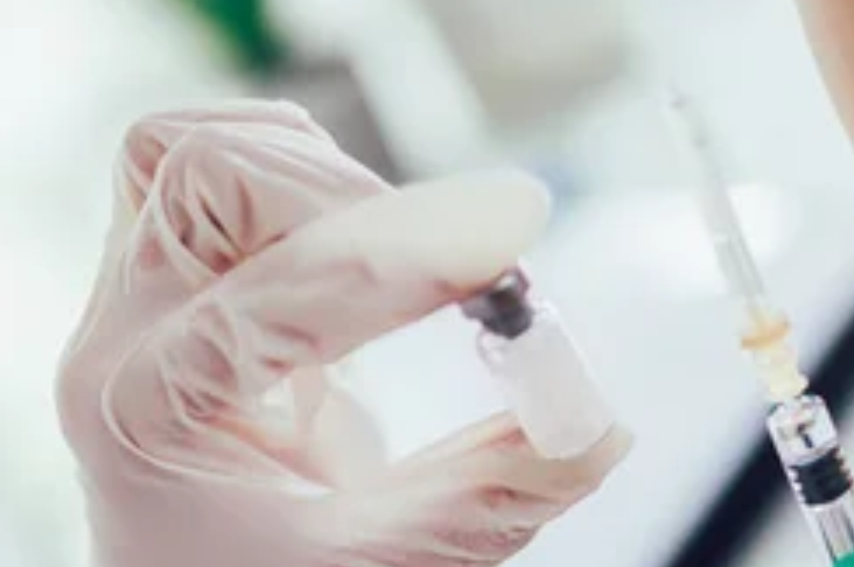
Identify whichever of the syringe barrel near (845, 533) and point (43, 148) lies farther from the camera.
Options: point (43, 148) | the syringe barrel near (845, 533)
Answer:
point (43, 148)
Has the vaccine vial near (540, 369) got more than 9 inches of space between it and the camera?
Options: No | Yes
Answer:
Yes
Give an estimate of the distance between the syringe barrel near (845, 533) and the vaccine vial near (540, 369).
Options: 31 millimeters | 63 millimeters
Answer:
63 millimeters
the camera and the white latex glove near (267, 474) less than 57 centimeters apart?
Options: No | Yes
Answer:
Yes
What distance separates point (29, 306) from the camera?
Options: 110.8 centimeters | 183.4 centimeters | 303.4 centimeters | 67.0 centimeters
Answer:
67.0 centimeters
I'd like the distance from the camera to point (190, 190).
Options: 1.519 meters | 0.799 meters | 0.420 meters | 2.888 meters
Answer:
0.420 meters
